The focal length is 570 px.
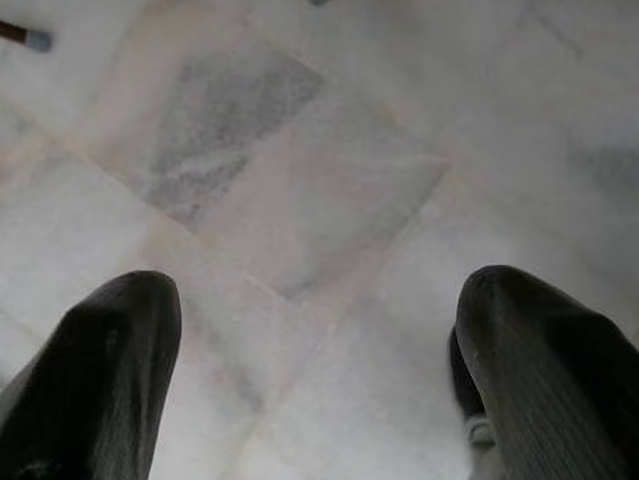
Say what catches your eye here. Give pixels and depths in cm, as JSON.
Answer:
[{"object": "floor", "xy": [290, 157], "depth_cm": 69.5}]

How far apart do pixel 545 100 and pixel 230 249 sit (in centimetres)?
40.9

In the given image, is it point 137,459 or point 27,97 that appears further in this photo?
point 27,97

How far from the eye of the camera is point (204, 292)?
2.270 feet

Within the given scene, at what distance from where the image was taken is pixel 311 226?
686 mm

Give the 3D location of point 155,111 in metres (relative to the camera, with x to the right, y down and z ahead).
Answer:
(-0.212, -0.166, 0.721)

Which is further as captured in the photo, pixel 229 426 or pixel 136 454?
pixel 229 426

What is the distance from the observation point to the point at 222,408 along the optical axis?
67.9cm

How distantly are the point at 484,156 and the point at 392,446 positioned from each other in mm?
355

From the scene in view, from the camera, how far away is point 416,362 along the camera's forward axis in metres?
0.66

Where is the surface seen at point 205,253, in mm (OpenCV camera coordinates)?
(-142, 17, 696)

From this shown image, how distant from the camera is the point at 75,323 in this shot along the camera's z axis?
2.80 inches

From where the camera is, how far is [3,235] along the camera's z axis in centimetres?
73.7

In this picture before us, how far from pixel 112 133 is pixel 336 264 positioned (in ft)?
1.11

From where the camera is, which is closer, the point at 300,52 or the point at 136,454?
the point at 136,454

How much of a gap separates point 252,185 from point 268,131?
0.07 metres

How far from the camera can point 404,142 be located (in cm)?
68.2

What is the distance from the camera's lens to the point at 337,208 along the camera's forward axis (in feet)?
2.25
